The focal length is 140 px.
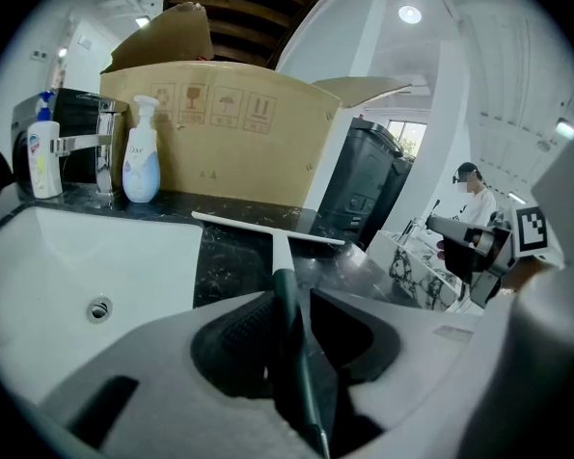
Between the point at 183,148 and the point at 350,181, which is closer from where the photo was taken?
the point at 183,148

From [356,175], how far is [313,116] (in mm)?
660

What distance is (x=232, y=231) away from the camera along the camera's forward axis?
0.219 metres

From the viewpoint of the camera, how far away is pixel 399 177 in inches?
42.06

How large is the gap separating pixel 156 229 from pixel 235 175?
183mm

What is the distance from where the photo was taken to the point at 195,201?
10.15 inches

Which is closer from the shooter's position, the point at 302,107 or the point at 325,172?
the point at 302,107

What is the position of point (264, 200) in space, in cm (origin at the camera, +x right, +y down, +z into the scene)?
(-5.5, -7.3, 35.3)

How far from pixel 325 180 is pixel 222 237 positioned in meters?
0.559

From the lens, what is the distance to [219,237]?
19.9cm

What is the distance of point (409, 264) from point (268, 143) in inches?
26.85

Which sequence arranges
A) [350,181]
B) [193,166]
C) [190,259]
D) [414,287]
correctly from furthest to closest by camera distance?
1. [350,181]
2. [414,287]
3. [193,166]
4. [190,259]

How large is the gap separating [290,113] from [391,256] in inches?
26.77

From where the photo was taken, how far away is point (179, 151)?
219 millimetres

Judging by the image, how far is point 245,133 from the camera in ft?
0.773

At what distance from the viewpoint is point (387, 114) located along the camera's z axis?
4352 mm

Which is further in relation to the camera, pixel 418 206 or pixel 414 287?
pixel 418 206

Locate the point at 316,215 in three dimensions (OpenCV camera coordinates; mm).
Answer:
(82, -38, 394)

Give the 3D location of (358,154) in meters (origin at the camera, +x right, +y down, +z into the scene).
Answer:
(0.412, -0.428, 0.729)

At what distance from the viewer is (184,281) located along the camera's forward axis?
0.130 meters

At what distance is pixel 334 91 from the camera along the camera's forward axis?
27.4cm

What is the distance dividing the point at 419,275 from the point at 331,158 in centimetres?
61.6

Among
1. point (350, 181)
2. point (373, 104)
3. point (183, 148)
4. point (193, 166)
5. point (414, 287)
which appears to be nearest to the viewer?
point (183, 148)
